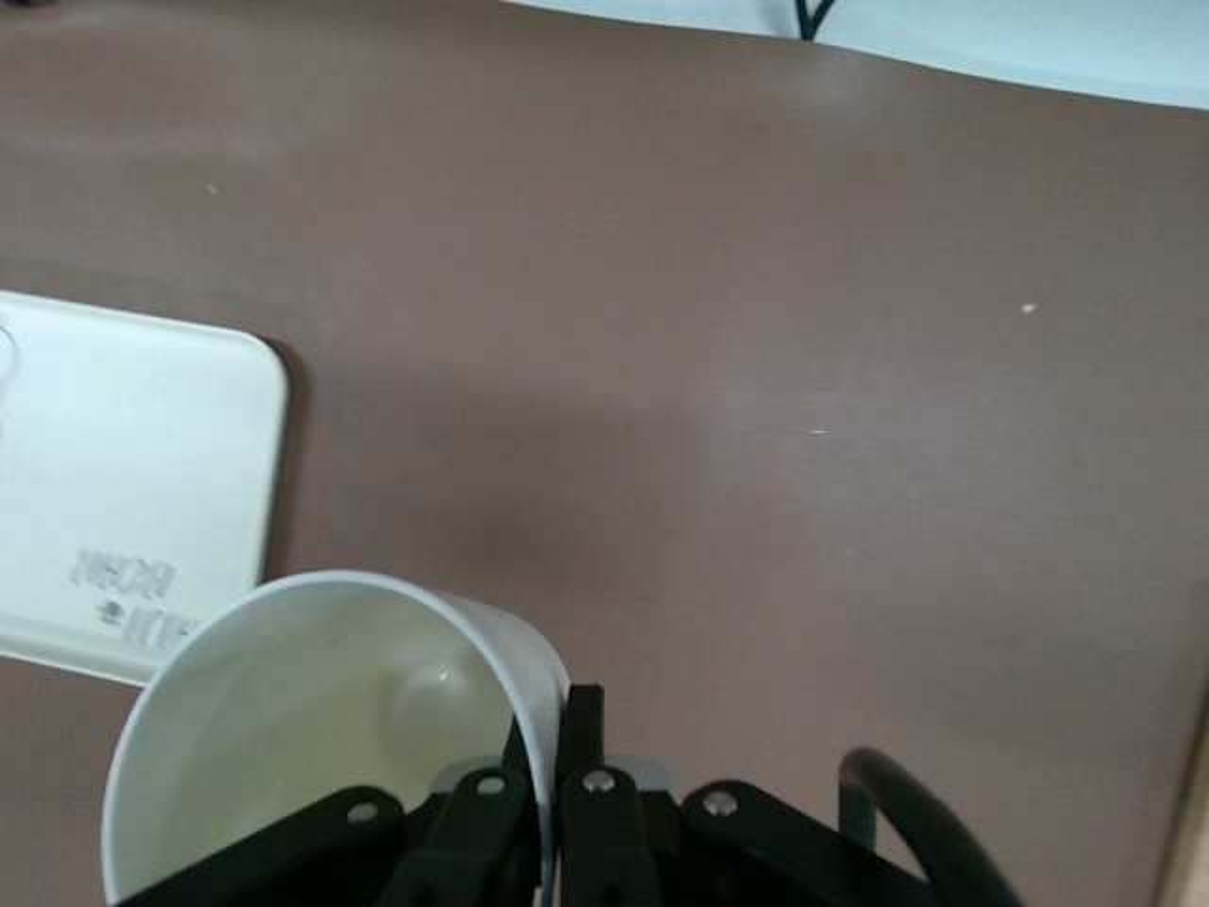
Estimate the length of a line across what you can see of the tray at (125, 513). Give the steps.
Actual size ≈ 22.2 cm
Opposite edges: (92, 675), (149, 319)
Size in the image = sqrt((149 - 92)^2 + (675 - 319)^2) = 361 px
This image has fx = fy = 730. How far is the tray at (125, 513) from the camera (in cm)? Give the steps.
Depth = focal length * actual size / size in the image = 730 * 22.2 / 361 = 44.9 cm
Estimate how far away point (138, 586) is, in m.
0.442
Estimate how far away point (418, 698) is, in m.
0.200
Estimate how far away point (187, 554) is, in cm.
43.8
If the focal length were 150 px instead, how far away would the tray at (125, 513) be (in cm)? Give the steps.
Depth = focal length * actual size / size in the image = 150 * 22.2 / 361 = 9.2 cm
